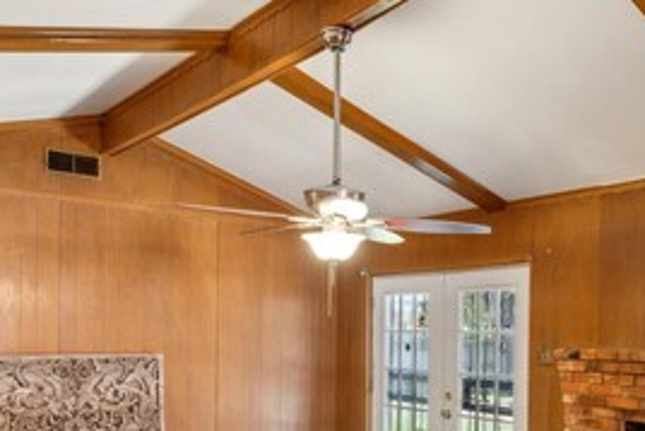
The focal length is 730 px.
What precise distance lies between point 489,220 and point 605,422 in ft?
6.39

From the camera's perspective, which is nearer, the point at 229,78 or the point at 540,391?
the point at 229,78

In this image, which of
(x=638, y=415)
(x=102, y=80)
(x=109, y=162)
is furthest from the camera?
(x=109, y=162)

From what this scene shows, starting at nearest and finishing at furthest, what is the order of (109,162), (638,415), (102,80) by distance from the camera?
(638,415), (102,80), (109,162)

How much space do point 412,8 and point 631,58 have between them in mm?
1080

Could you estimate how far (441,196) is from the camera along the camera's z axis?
5.90 metres

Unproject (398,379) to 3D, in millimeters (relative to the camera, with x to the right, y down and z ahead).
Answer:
(690, 1484, 6433)

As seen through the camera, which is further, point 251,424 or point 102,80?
point 251,424

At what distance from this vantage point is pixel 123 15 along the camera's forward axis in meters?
3.77

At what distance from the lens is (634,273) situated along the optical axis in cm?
460

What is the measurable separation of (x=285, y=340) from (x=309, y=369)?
0.39m

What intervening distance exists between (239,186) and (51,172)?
1.57 m

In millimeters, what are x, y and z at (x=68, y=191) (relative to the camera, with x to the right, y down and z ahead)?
(-1907, -137, 5923)

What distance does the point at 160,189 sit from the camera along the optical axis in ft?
20.8

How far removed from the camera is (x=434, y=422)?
597 centimetres

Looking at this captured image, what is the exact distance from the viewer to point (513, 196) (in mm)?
5493

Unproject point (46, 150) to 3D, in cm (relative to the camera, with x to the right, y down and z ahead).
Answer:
(-203, -44, 588)

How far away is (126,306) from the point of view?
602 centimetres

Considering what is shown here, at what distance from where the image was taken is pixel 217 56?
14.5 ft

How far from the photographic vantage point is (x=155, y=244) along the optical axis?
623cm

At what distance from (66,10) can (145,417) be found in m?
3.39

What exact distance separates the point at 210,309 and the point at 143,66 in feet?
7.73

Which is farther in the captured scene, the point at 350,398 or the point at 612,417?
the point at 350,398
